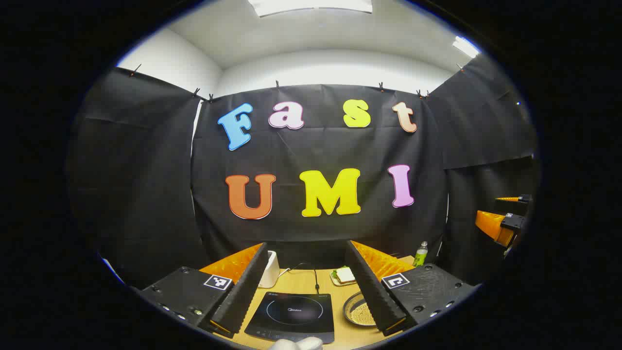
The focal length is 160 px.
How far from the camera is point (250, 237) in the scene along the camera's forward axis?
2.660ft

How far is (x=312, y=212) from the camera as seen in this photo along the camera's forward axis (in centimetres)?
85.1

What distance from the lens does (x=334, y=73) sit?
110.6 cm

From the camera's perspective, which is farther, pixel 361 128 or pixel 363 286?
pixel 361 128

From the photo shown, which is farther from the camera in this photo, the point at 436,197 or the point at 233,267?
the point at 436,197

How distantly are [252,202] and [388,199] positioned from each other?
798mm

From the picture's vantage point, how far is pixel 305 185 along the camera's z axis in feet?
2.83

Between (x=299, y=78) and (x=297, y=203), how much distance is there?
1.23 m

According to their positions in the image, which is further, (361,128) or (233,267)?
(361,128)

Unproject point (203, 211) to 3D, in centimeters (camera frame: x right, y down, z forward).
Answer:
(-67.7, 24.3, 80.5)

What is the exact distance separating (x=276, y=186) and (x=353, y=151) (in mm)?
508

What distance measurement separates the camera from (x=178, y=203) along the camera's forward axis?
65.7 centimetres

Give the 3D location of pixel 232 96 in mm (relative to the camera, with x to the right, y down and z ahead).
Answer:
(-588, -710, 920)

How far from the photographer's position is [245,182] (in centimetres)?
85.1

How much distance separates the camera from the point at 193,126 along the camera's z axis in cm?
79.5

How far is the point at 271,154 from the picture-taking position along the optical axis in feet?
2.88

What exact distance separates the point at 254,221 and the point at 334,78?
1411mm

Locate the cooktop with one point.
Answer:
[294,315]
